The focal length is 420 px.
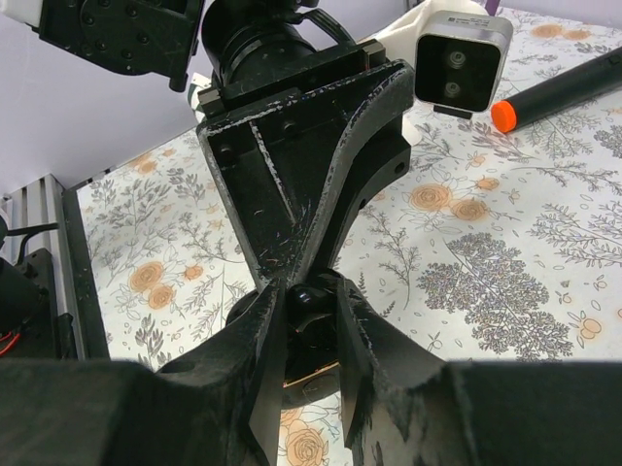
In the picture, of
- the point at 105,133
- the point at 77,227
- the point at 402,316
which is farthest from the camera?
the point at 105,133

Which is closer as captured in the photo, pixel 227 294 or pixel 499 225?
pixel 499 225

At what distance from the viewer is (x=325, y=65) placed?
192 millimetres

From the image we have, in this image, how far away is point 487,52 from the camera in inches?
7.83

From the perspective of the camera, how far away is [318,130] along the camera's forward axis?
190 mm

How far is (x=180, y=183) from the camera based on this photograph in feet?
1.814

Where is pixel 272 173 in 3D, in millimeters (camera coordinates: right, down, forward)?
(-16, -25, 175)

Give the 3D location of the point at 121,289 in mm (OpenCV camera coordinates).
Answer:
(-199, 60, 440)

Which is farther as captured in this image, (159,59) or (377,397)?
(159,59)

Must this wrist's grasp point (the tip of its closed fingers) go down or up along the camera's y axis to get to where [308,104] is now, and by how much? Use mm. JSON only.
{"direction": "up", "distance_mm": 76}

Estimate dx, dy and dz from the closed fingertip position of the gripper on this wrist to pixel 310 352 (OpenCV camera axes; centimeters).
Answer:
(0.0, 2.4, 0.5)

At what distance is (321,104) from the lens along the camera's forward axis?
0.610 feet

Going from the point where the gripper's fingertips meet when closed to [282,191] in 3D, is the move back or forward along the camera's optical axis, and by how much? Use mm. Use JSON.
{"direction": "forward", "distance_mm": 23}

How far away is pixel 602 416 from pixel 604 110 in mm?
515

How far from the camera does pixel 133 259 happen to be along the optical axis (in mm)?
469

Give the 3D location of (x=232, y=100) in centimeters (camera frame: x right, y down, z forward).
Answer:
(-3.5, -5.9, 18.8)

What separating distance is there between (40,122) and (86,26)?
1.667 feet

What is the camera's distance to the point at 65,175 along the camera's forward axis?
0.687 meters

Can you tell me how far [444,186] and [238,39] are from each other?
0.860 ft

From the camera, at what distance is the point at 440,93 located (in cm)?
22.6

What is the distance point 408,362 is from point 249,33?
0.692 feet

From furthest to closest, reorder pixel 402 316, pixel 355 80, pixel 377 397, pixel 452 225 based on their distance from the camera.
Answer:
pixel 452 225 → pixel 402 316 → pixel 355 80 → pixel 377 397

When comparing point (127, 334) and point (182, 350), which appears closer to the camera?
point (182, 350)

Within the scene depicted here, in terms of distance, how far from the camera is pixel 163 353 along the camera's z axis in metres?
0.368

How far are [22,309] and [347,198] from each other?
38.3 centimetres

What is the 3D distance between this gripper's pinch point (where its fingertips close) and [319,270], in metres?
0.020

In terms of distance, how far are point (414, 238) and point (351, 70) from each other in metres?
0.216
